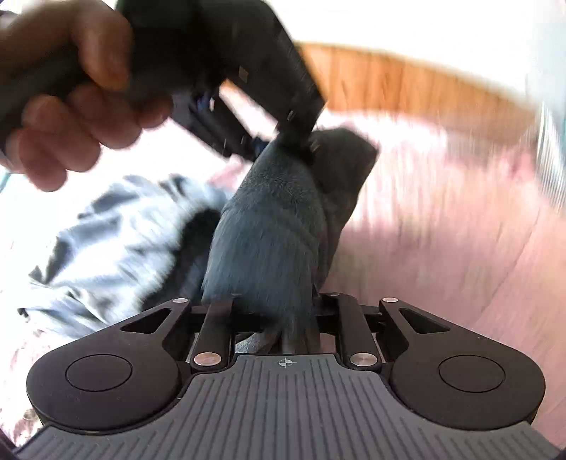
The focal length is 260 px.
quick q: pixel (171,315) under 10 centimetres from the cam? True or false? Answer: true
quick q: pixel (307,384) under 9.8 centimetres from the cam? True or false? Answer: true
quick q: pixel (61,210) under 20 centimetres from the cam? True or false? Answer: false
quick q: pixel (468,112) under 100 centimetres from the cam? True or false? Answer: true
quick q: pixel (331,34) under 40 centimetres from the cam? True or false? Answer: false
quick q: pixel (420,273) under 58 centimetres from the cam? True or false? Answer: true
